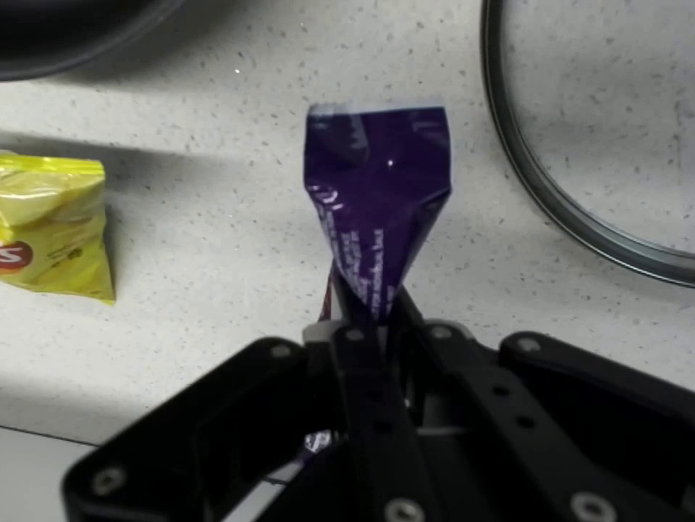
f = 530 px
Out of the chip bag seen at [8, 212] and the purple packet seen at [378, 149], the one further from the camera is the chip bag.
The overall length of the purple packet seen at [378, 149] works out to 6 centimetres.
The purple packet seen at [378, 149] has a width of 3 centimetres.
